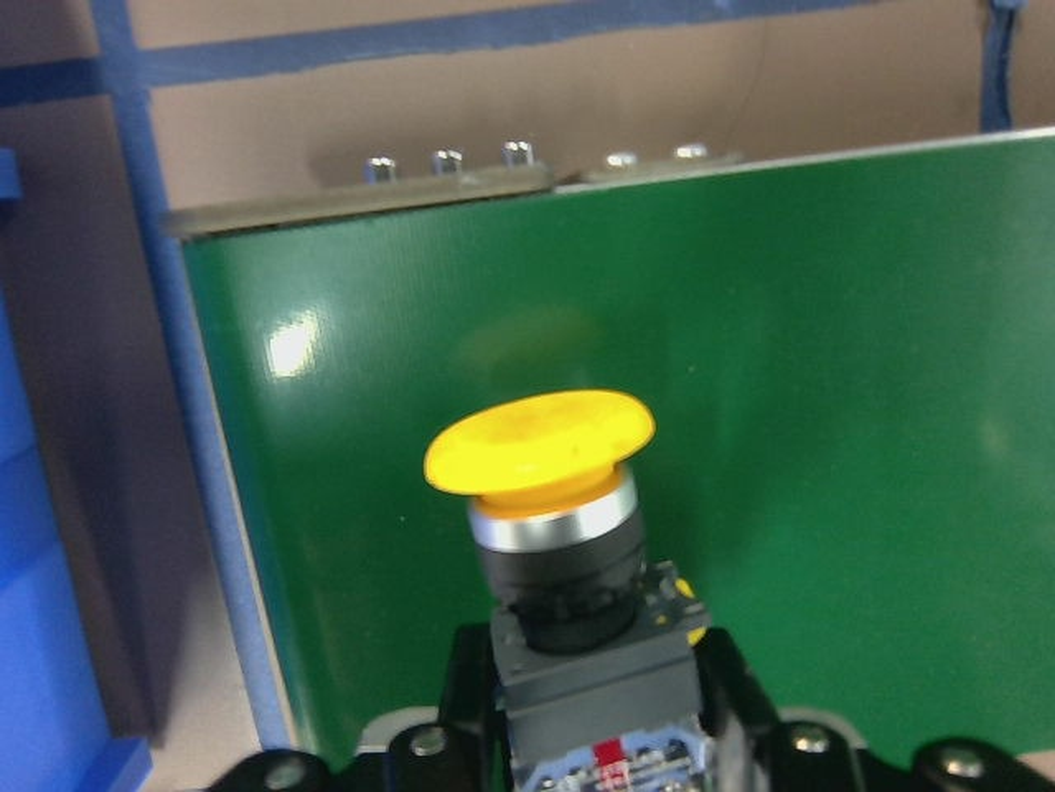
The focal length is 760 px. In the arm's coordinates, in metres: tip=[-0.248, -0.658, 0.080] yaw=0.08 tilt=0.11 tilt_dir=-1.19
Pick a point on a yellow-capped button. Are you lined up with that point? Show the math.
Yellow-capped button: at (536, 454)
Spot straight below the gripper: (591, 673)
Gap right in the picture ≈ -0.011 m
Gap up in the picture ≈ 0.052 m
Picture right, in the arm's axes = (cos(yaw), sin(yaw)) = (cos(0.08), sin(0.08)) = (0.997, 0.080)
Picture up, in the arm's axes = (-sin(yaw), cos(yaw)) = (-0.080, 0.997)
Move = gap right × picture right + gap up × picture up = -0.011 × (0.997, 0.080) + 0.052 × (-0.080, 0.997) = (-0.015, 0.051) m
Target = tip + move = (-0.248, -0.658) + (-0.015, 0.051) = (-0.263, -0.607) m
Distance to move = √((-0.015)² + 0.051²) = 0.053 m
Lined up (within 0.02 m)? 0.053 ≥ 0.02, so no
